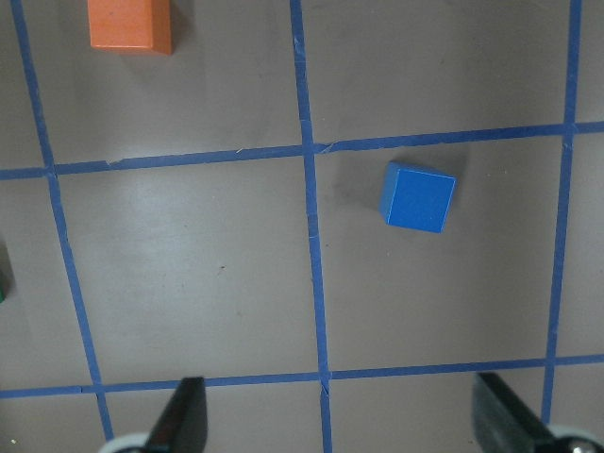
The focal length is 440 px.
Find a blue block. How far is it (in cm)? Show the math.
Location: (418, 192)
Edge pixels: (383, 191), (448, 204)
Span in the image = sqrt((448 - 383)^2 + (204 - 191)^2) = 66 px
Physical span ≈ 5.7 cm
Distance from the camera = focal length * physical span / span in the image = 440 * 5.7 / 66 = 38.0 cm
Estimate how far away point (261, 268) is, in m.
0.43
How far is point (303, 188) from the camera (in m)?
0.41
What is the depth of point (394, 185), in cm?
36.5
